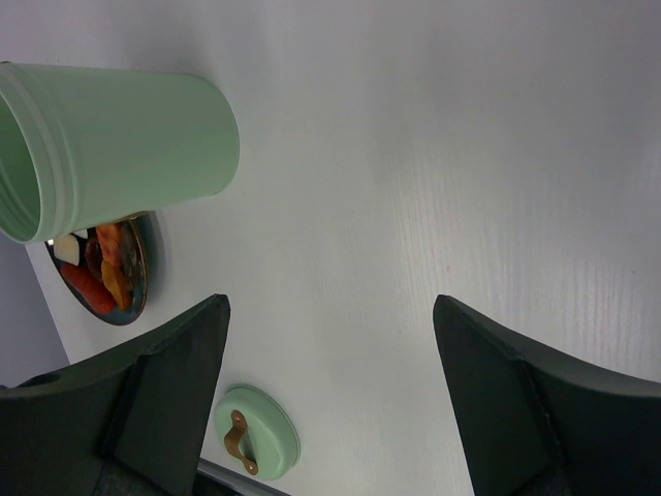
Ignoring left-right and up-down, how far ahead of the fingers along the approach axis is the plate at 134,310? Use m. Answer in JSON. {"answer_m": 0.168}
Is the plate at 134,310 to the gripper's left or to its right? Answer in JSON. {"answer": "left"}
